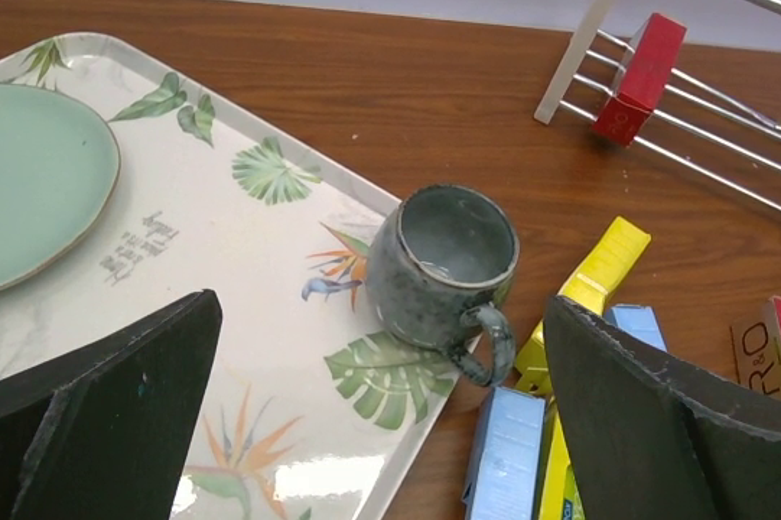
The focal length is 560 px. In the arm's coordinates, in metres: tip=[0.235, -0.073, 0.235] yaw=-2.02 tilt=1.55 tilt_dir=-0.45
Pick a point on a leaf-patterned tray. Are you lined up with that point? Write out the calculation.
Leaf-patterned tray: at (322, 409)
Where the gripper would land if it went straight down: (320, 511)
Offset right in the image ≈ -0.003 m
Offset up in the image ≈ 0.057 m
Image right, in the arm's axes = (cos(yaw), sin(yaw)) = (cos(-2.02), sin(-2.02)) = (-0.434, -0.901)
Image up, in the arm's axes = (-sin(yaw), cos(yaw)) = (0.901, -0.434)
Move = offset right × image right + offset up × image up = -0.003 × (-0.434, -0.901) + 0.057 × (0.901, -0.434) = (0.053, -0.022) m
Target = tip + move = (0.235, -0.073) + (0.053, -0.022) = (0.288, -0.095) m
Distance to move = √(0.053² + (-0.022)²) = 0.057 m
Lined up (within 0.02 m)? 0.057 ≥ 0.02, so no
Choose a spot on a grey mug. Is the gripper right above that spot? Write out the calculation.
Grey mug: at (445, 253)
Where the gripper would land if it went straight down: (320, 511)
Offset right in the image ≈ 0.073 m
Offset up in the image ≈ 0.168 m
Image right, in the arm's axes = (cos(yaw), sin(yaw)) = (cos(-2.02), sin(-2.02)) = (-0.434, -0.901)
Image up, in the arm's axes = (-sin(yaw), cos(yaw)) = (0.901, -0.434)
Move = offset right × image right + offset up × image up = 0.073 × (-0.434, -0.901) + 0.168 × (0.901, -0.434) = (0.120, -0.139) m
Target = tip + move = (0.235, -0.073) + (0.120, -0.139) = (0.355, -0.212) m
Distance to move = √(0.120² + (-0.139)²) = 0.184 m
Lined up (within 0.02 m)? 0.184 ≥ 0.02, so no
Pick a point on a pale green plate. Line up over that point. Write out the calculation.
Pale green plate: at (28, 153)
Where the gripper would land if it went straight down: (320, 511)
Offset right in the image ≈ -0.237 m
Offset up in the image ≈ 0.224 m
Image right, in the arm's axes = (cos(yaw), sin(yaw)) = (cos(-2.02), sin(-2.02)) = (-0.434, -0.901)
Image up, in the arm's axes = (-sin(yaw), cos(yaw)) = (0.901, -0.434)
Move = offset right × image right + offset up × image up = -0.237 × (-0.434, -0.901) + 0.224 × (0.901, -0.434) = (0.305, 0.116) m
Target = tip + move = (0.235, -0.073) + (0.305, 0.116) = (0.540, 0.043) m
Distance to move = √(0.305² + 0.116²) = 0.326 m
Lined up before the move (within 0.02 m)? 0.326 ≥ 0.02, so no
